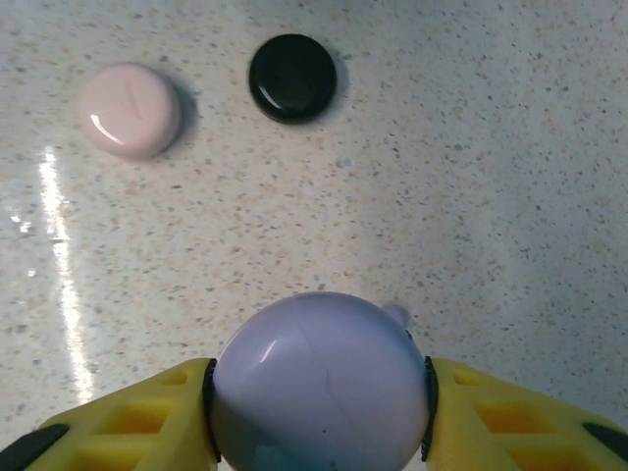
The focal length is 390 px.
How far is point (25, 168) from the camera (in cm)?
20.1
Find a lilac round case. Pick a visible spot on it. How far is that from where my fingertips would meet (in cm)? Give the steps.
Where the fingertips would meet: pixel (321, 382), depth ≈ 9.3 cm
Lilac round case: pixel (319, 380), depth ≈ 7.7 cm
Forward = object depth - fingertip depth = 7.7 - 9.3 = -1.6 cm
Right of the fingertips ≈ -0.1 cm
Down from the fingertips ≈ -0.6 cm
Total distance = √(forward² + right² + down²) = √((-1.6)² + (-0.1)² + (-0.6)²) = 1.7 cm
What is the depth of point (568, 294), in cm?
23.5
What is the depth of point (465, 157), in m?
0.232
